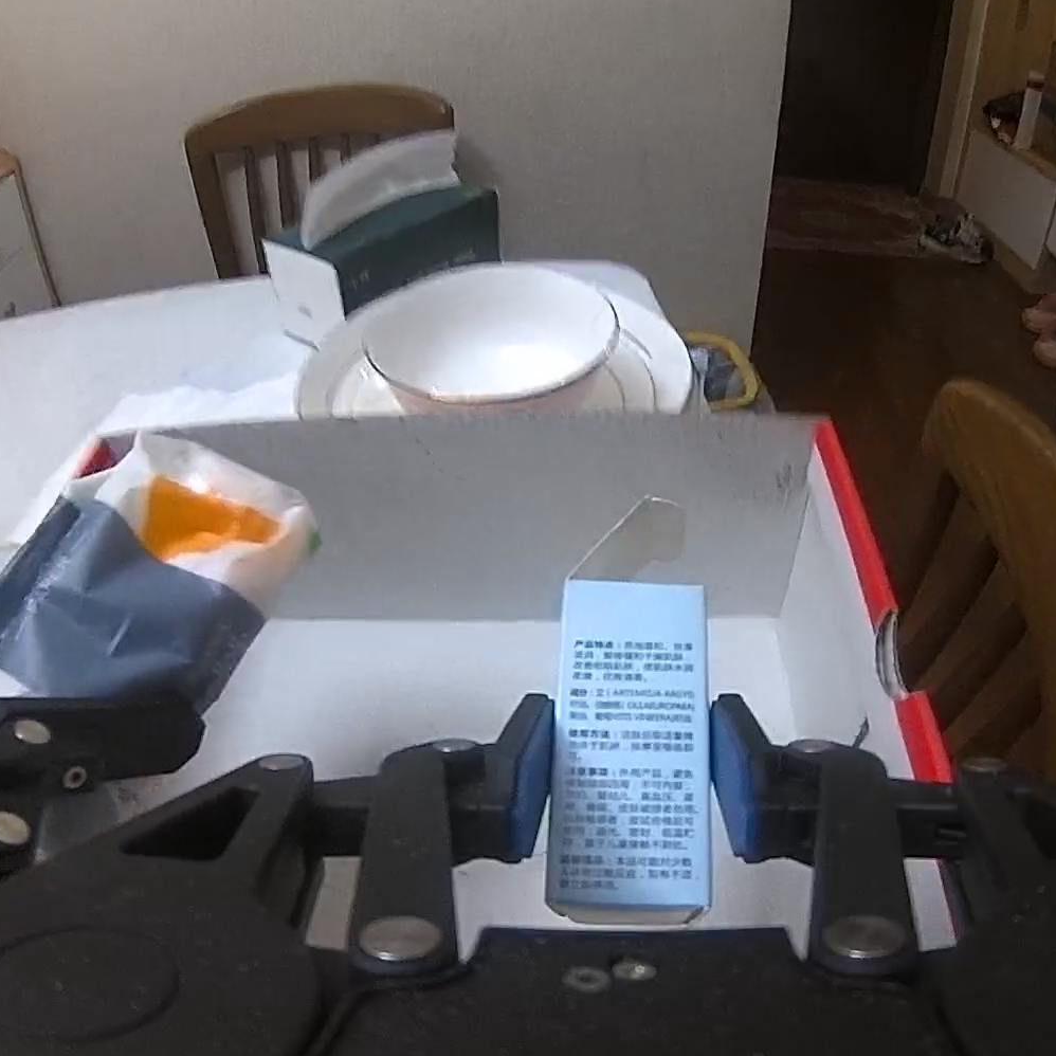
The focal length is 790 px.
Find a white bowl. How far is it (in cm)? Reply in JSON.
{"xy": [496, 331], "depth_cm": 37.5}
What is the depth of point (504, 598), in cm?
32.3
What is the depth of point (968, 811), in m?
0.080
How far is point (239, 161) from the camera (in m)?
1.028
